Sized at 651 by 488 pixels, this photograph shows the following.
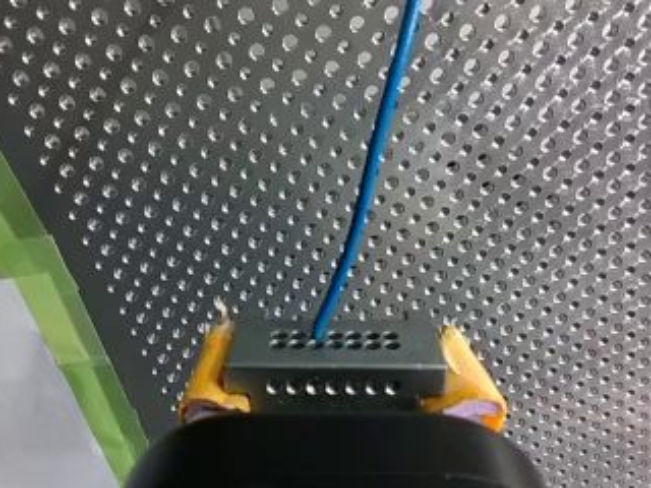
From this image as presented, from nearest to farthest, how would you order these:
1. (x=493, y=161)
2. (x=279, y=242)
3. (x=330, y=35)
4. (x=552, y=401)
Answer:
(x=330, y=35), (x=493, y=161), (x=279, y=242), (x=552, y=401)

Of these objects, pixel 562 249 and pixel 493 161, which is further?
pixel 562 249

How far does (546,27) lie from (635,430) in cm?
35.2

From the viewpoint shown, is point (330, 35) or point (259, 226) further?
point (259, 226)

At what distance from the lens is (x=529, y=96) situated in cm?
37.7

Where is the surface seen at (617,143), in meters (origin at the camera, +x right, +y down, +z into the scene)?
(0.185, -0.064, 0.391)

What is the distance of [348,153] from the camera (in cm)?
39.2

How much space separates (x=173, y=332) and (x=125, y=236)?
8.7 cm

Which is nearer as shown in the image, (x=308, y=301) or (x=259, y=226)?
(x=259, y=226)

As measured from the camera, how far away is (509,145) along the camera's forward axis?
0.391 metres

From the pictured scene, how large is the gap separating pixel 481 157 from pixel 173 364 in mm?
276

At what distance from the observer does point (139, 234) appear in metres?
0.418

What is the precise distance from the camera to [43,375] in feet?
1.581

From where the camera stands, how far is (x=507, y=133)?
387 mm

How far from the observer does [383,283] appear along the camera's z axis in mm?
444

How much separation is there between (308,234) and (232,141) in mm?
82

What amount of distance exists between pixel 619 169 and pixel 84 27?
339 millimetres

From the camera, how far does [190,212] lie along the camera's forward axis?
0.411m

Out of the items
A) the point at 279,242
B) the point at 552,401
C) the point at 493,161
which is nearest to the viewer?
the point at 493,161

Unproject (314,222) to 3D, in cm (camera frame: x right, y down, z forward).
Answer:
(-0.8, -1.4, 41.6)

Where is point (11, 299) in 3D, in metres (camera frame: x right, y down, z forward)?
(-0.228, 0.041, 0.445)

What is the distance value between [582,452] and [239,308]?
1.077 ft

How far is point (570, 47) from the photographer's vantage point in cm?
36.2
